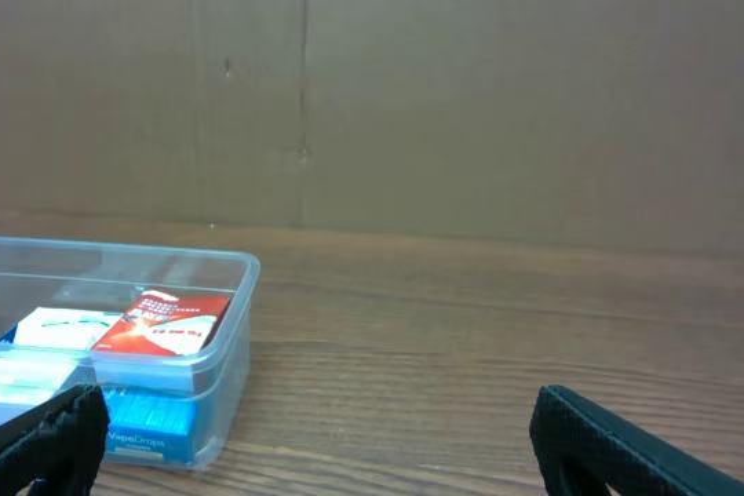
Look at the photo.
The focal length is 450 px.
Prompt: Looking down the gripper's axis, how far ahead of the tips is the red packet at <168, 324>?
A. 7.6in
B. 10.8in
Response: A

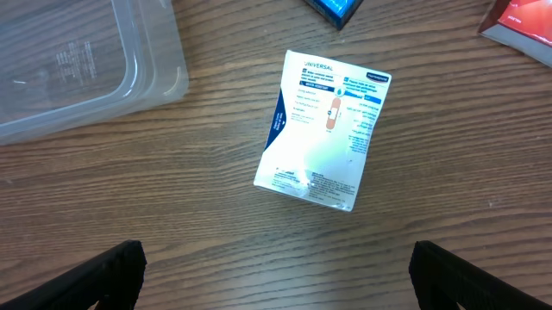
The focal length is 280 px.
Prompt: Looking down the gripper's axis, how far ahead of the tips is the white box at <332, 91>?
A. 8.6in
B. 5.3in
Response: B

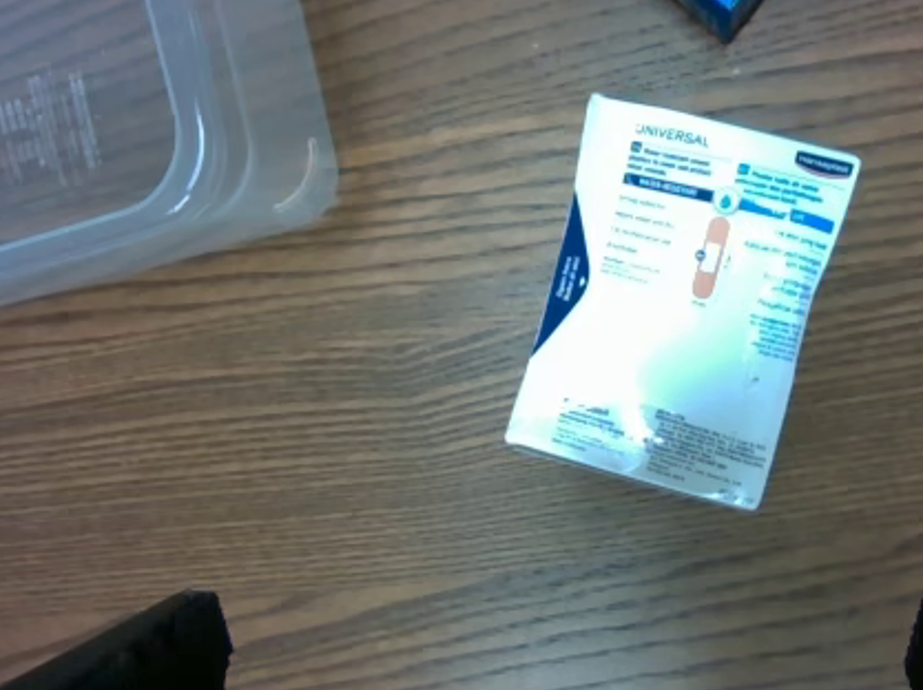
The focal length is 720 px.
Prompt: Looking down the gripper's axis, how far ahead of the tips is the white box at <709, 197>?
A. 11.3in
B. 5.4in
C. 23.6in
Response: B

